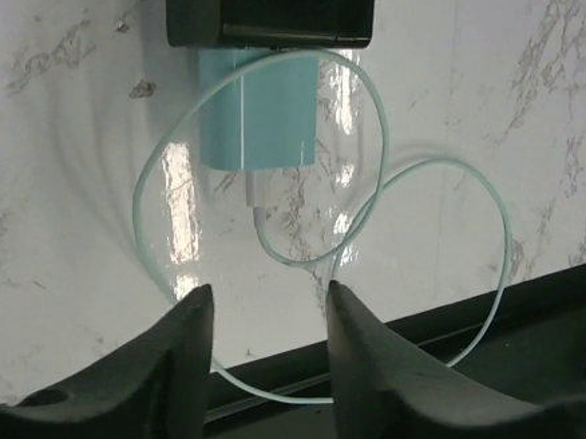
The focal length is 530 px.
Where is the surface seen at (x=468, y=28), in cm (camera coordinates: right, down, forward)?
(9.4, -10.2, 28.6)

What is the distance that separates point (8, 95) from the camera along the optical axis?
18.8cm

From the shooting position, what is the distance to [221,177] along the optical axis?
0.24 m

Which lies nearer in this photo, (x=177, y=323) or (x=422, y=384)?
(x=422, y=384)

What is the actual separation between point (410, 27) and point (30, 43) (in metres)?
0.18

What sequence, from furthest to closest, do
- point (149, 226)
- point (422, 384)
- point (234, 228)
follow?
point (234, 228) → point (149, 226) → point (422, 384)

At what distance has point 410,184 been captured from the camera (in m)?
0.29

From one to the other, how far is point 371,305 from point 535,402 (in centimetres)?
20.2

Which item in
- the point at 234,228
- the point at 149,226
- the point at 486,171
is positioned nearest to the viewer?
the point at 149,226

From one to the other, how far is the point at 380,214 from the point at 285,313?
0.07 meters

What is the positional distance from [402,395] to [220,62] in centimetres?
13.6

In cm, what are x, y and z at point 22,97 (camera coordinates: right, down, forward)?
(-10.0, -4.5, 19.0)

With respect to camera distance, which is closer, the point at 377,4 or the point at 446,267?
the point at 377,4

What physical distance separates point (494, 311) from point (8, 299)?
11.50 inches

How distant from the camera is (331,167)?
26.5 cm

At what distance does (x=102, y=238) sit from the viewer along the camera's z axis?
0.22 m

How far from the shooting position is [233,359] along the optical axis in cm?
26.6

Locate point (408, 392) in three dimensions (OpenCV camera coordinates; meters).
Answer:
(0.017, 0.025, 0.077)

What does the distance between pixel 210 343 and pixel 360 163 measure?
0.523ft

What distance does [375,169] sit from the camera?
0.915 feet

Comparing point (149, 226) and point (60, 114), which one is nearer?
point (60, 114)

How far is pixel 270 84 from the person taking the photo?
185 millimetres

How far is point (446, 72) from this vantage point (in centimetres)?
28.6
